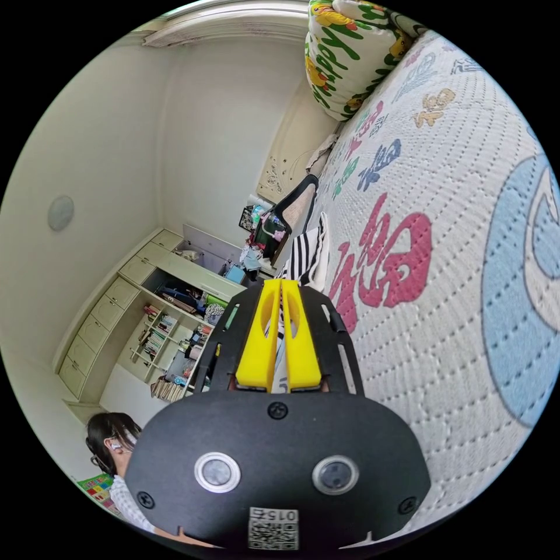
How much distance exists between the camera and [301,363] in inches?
2.53

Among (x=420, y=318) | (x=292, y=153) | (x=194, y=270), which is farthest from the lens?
(x=194, y=270)

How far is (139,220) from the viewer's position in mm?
2426

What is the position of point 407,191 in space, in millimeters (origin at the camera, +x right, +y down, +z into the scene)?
(122, -86, 111)

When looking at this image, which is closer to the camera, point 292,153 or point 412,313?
point 412,313

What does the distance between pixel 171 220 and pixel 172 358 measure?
283.1cm

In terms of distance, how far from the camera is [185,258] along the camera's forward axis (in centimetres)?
311.8

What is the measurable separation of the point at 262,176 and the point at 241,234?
3.896 feet

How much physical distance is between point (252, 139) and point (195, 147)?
96.7 centimetres

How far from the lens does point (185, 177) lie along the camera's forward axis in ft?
7.364

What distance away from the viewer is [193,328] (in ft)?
9.065

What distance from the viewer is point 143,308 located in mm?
2589

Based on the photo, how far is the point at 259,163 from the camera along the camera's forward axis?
6.362 feet

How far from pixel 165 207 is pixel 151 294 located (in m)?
1.845

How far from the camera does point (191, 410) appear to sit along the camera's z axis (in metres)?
0.041

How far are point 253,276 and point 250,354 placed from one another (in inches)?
98.90

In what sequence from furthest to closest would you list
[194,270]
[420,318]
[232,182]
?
[194,270]
[232,182]
[420,318]

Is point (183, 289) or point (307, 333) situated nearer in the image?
point (307, 333)

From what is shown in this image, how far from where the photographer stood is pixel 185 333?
285.0cm

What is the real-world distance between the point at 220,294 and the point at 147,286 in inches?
57.57

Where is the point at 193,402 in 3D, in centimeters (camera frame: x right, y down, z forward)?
(-2.9, 4.2, 4.4)

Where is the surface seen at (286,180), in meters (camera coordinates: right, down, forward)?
(0.115, -1.357, 1.940)

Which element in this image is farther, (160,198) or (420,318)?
(160,198)
